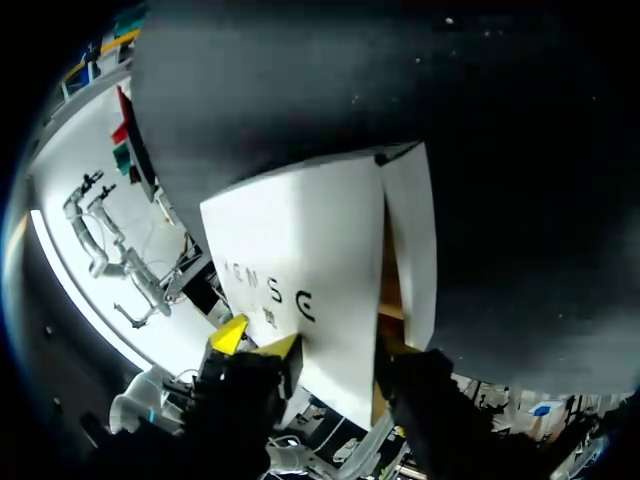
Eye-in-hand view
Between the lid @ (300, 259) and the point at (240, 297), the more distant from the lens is the point at (240, 297).
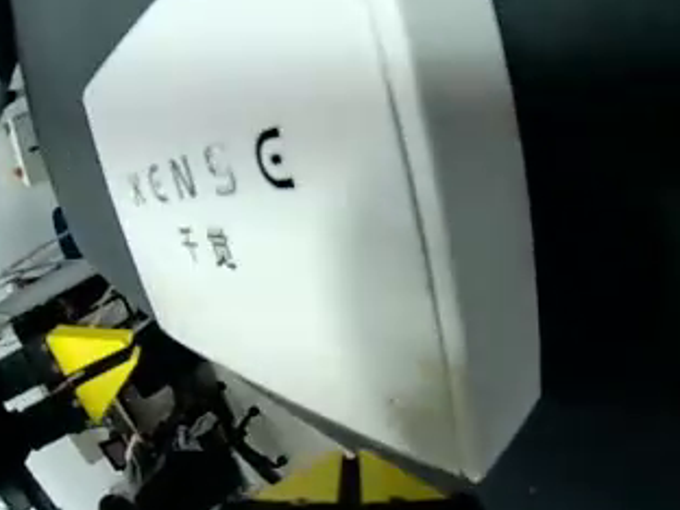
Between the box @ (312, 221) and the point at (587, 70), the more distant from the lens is the box @ (312, 221).
